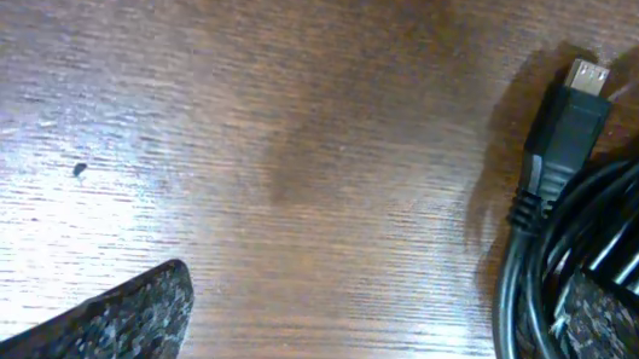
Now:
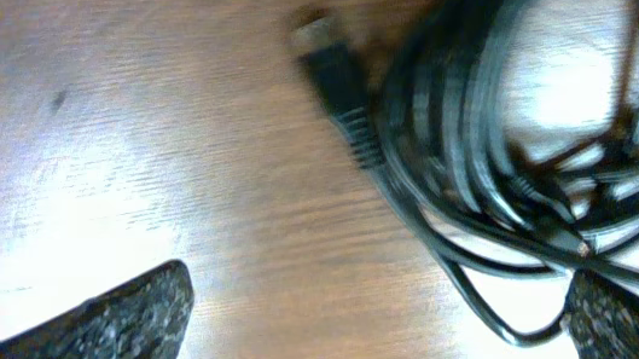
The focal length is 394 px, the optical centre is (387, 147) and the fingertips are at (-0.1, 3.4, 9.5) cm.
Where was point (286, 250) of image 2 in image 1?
out of view
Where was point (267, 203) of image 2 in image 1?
[254, 310]
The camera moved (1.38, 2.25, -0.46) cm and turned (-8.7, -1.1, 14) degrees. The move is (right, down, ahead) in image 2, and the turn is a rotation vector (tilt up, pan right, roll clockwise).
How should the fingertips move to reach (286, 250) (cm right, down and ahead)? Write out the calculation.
Same point in image 1: out of view, so can't triangulate
Depth ≈ 15.6 cm
Right of the camera = (x − centre x) × depth ÷ focal length = (286 − 387) × 15.6 ÷ 394 = -4.0 cm
Down from the camera = (y − centre y) × depth ÷ focal length = (250 − 147) × 15.6 ÷ 394 = 4.1 cm
From the fingertips = (right, down, depth) − fingertips = (-4.0, 4.1, 15.6) − (-0.1, 3.4, 9.5) = (-3.9, 0.7, 6.1) cm
Between the fingers? no
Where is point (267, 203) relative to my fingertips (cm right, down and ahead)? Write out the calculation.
Same point in image 1: (254, 310)
Lens distortion: small
With the camera's turn undone = (254, 310) rotated by (8.7, 1.1, -14) degrees = (303, 268)
Parallax in y = 268 − 203 = 65 px
Pixels from centre = 268 − 147 = 121 px
Depth = (focal length × move down − pixels from centre × move ahead) ÷ parallax = (394 × 2.25 − 121 × (-0.46)) ÷ 65 = (886.5 − (-55.66)) ÷ 65 = 942.16 ÷ 65 = 14.5 cm
Right of the camera = (x − centre x) × depth ÷ focal length = (267 − 387) × 14.5 ÷ 394 = -4.4 cm
Down from the camera = (y − centre y) × depth ÷ focal length = (203 − 147) × 14.5 ÷ 394 = 2.1 cm
From the fingertips = (right, down, depth) − fingertips = (-4.4, 2.1, 14.5) − (-0.1, 3.4, 9.5) = (-4.3, -1.3, 5.0) cm
Between the fingers? no
